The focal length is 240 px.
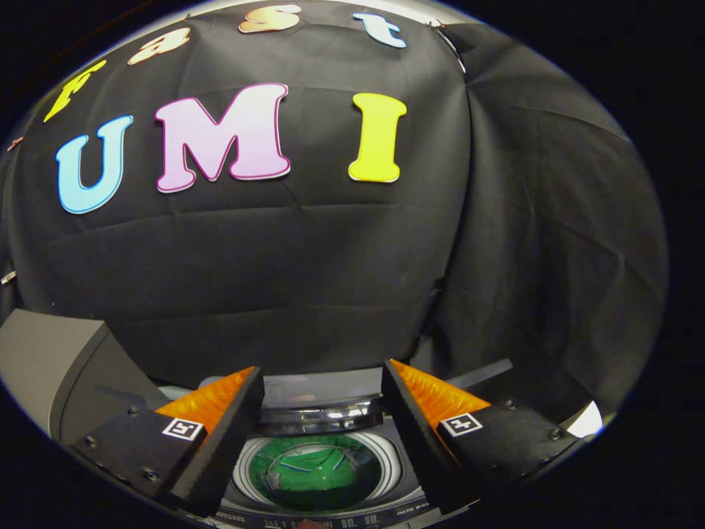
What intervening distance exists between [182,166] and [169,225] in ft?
0.619

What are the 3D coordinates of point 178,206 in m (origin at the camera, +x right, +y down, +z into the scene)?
(-0.452, -0.184, 0.498)

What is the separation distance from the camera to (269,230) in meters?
0.607

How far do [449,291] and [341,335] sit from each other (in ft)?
1.423

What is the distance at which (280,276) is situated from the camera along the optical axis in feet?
2.176

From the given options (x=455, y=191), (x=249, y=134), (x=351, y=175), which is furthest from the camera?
(x=455, y=191)

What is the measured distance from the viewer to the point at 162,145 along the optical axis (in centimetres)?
40.8

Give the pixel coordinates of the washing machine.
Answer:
[318, 507]

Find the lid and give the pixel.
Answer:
(318,416)

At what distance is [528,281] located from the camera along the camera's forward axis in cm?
57.1

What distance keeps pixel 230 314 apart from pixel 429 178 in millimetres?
793

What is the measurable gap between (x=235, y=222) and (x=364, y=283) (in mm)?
437

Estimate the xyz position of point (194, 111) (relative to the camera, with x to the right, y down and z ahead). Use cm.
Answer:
(-38.6, -47.3, 39.6)

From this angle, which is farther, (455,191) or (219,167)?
(455,191)

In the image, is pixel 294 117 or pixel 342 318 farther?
pixel 342 318

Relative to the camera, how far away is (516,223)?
0.592m

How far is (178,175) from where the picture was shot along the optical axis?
0.465 m

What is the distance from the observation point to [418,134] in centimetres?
62.8

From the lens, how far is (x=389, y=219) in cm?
70.5
